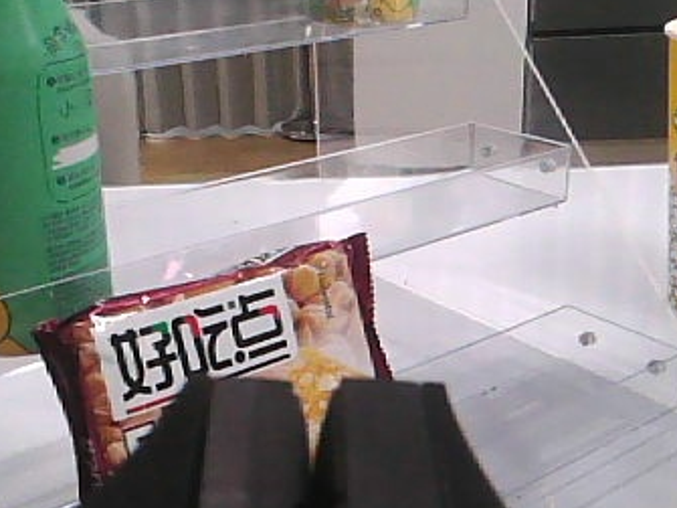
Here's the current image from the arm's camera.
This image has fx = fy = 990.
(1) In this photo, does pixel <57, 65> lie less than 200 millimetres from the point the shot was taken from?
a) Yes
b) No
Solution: b
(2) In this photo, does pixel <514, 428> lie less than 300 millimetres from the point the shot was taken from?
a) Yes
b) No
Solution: b
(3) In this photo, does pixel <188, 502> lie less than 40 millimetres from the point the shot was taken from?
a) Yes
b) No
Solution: b
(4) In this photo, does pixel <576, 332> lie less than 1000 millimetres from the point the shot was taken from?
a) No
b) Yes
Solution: b
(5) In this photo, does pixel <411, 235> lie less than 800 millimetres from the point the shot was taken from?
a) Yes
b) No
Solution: a
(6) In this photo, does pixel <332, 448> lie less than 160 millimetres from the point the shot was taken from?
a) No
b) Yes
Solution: b
